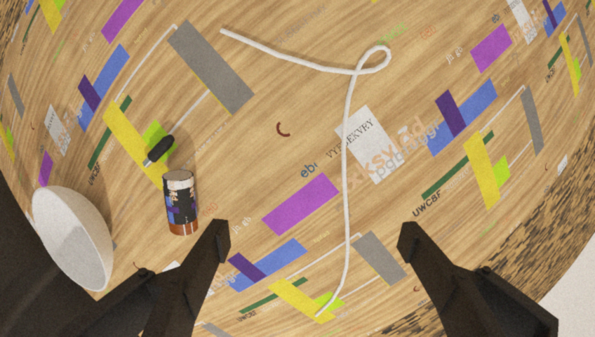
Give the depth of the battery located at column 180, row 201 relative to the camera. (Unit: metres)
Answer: 0.206 metres.
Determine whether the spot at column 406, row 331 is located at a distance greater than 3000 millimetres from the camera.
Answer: Nope.
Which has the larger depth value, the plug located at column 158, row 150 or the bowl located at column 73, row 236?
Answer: The bowl.
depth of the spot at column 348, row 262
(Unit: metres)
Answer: 0.262 metres.
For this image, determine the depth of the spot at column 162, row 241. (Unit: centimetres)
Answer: 25.9 centimetres.
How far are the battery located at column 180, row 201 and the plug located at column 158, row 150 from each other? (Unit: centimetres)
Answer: 5.6 centimetres.
